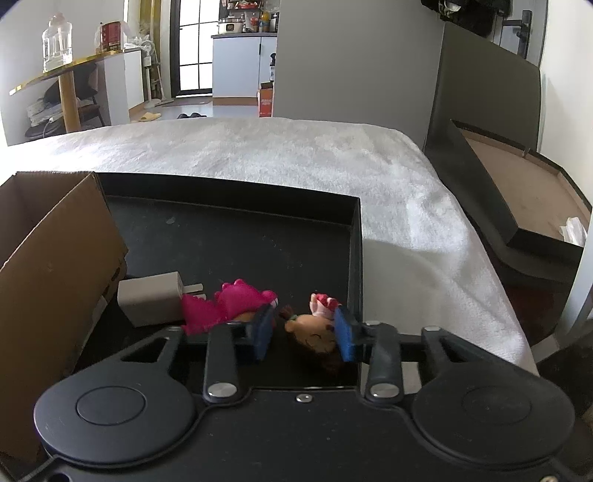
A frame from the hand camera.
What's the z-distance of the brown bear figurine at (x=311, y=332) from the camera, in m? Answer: I'd say 0.131 meters.
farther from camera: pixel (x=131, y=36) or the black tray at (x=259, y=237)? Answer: That would be pixel (x=131, y=36).
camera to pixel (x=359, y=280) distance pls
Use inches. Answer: Depth: 7.0 inches.
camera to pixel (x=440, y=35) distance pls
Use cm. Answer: I'd say 101.0 centimeters.
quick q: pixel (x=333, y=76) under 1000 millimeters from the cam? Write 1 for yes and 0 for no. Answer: 0
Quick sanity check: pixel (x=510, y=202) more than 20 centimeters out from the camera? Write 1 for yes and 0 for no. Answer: 1
